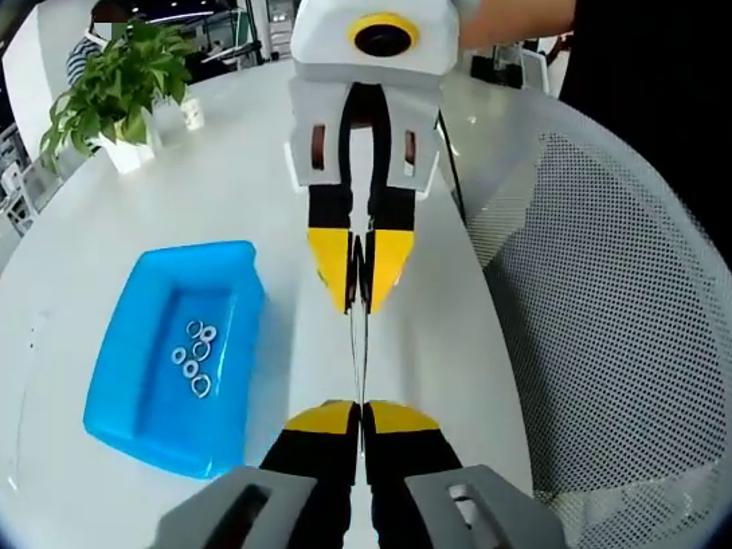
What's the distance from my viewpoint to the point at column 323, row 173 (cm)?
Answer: 13.4 centimeters
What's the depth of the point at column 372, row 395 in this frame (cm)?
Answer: 17.9 centimeters
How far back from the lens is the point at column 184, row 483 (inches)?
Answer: 5.0 inches
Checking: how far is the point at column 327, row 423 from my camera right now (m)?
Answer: 0.087 meters
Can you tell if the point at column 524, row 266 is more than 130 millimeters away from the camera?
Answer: yes
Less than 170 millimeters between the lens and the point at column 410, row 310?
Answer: no
